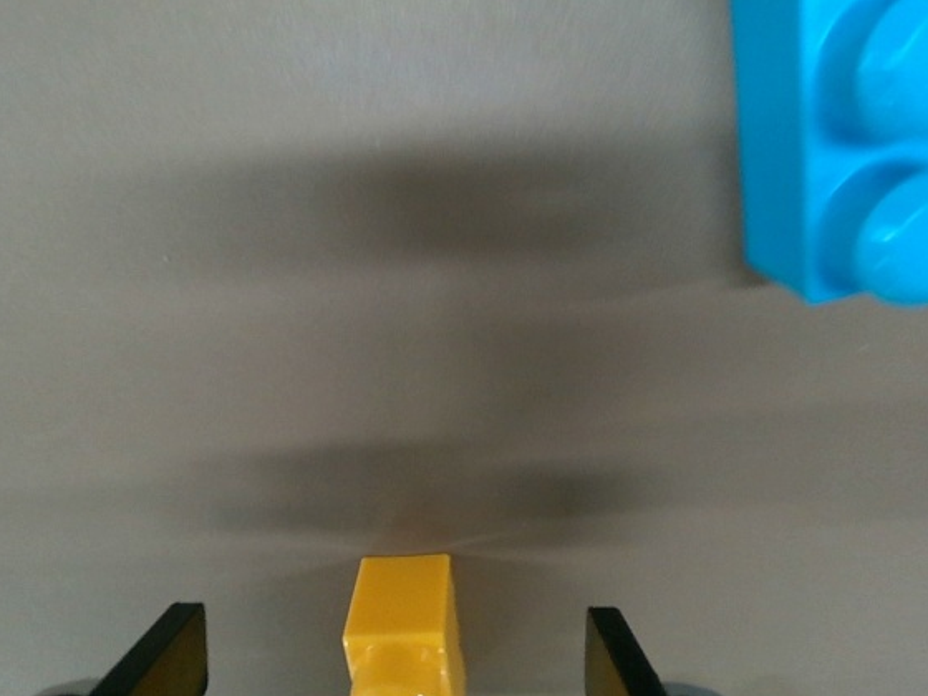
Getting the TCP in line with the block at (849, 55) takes 8.4 centimeters to the right and 12.4 centimeters up.
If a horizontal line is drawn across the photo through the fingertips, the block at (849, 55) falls above it.
